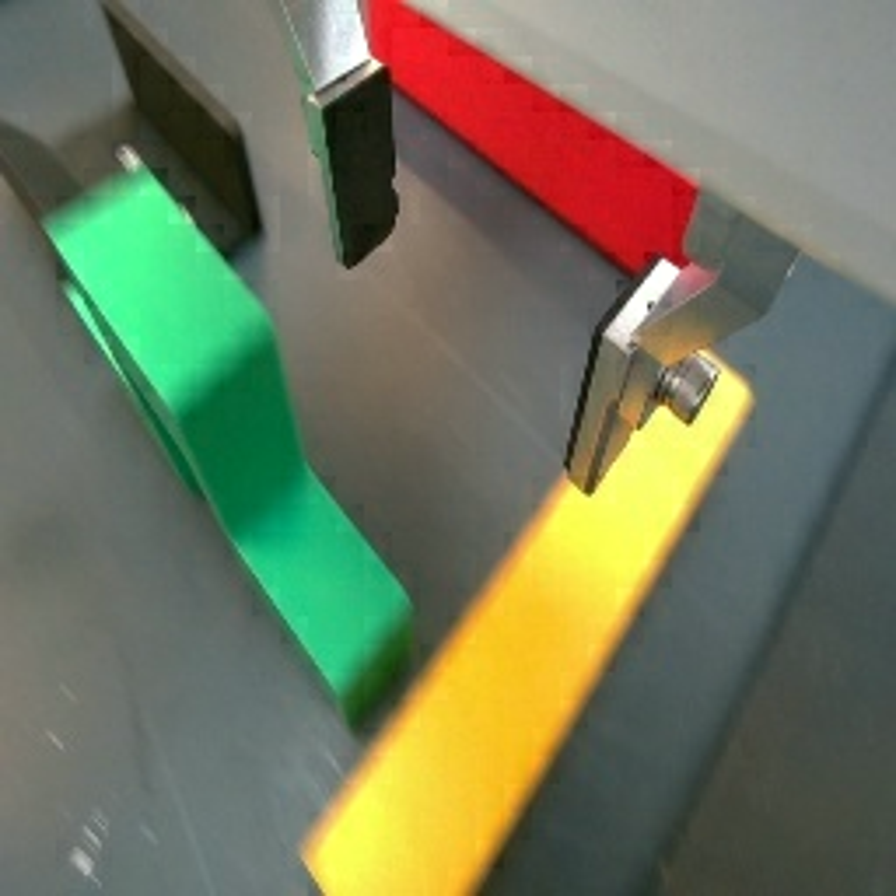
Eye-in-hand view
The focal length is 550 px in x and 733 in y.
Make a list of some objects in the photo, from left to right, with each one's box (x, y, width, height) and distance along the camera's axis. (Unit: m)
black metal bracket: [0, 0, 262, 256], 0.294 m
green block: [46, 172, 364, 549], 0.133 m
yellow block: [301, 368, 451, 528], 0.155 m
red block: [371, 0, 325, 273], 0.269 m

